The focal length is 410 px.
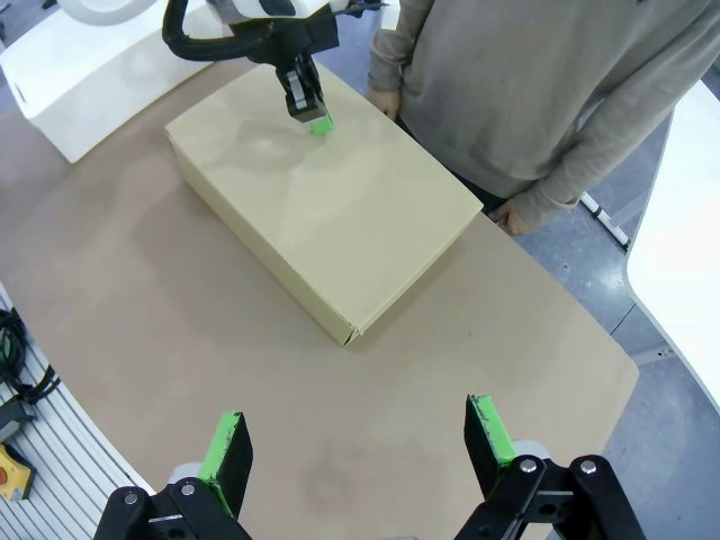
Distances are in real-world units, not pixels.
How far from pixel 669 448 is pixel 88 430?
7.090 feet

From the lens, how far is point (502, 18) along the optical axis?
1.442 feet

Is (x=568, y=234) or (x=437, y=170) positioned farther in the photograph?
(x=568, y=234)

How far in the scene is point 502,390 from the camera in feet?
1.70

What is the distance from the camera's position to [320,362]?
50.2cm

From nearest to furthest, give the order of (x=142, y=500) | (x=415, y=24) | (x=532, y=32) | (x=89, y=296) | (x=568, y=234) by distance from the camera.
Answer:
(x=142, y=500) → (x=532, y=32) → (x=89, y=296) → (x=415, y=24) → (x=568, y=234)

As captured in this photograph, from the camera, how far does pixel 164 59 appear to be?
0.53m

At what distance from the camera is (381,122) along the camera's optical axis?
476 mm

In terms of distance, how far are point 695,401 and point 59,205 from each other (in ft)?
8.12

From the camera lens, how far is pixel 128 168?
0.55 meters

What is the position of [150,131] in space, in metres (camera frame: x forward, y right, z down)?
(0.570, -0.335, -0.240)

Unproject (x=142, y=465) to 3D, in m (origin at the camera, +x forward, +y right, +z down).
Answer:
(0.432, -0.275, 0.236)

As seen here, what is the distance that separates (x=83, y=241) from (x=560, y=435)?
0.75m

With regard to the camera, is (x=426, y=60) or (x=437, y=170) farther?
(x=426, y=60)

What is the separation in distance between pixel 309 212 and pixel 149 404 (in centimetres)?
31.6

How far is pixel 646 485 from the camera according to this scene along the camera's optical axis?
1339mm

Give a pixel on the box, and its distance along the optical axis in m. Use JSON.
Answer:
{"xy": [327, 207], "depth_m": 0.433}

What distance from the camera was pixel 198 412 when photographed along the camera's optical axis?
0.46m
